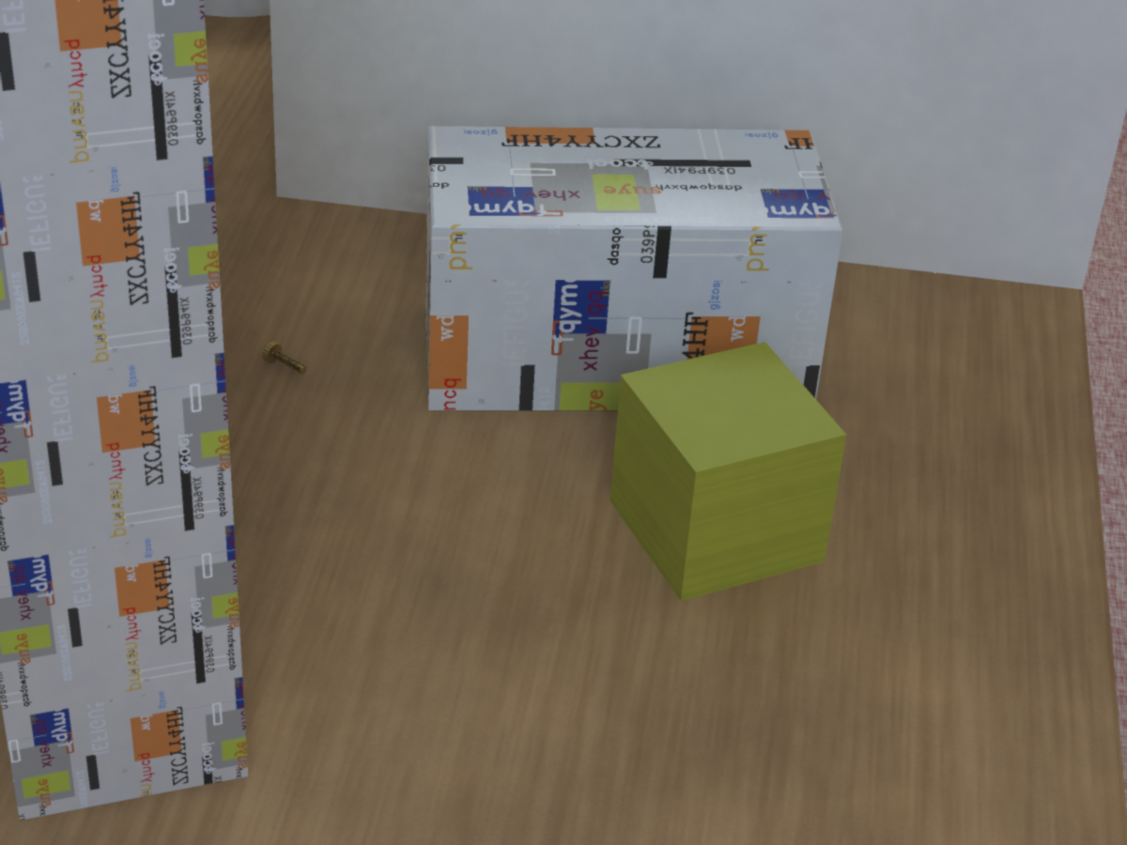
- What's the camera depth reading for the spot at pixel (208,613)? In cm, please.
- 52 centimeters
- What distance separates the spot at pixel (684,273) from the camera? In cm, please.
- 66 centimeters
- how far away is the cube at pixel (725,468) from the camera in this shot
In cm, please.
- 59 centimeters
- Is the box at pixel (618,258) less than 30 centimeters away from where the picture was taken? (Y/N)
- N
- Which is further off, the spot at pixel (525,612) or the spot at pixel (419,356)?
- the spot at pixel (419,356)
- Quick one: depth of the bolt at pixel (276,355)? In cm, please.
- 70 centimeters
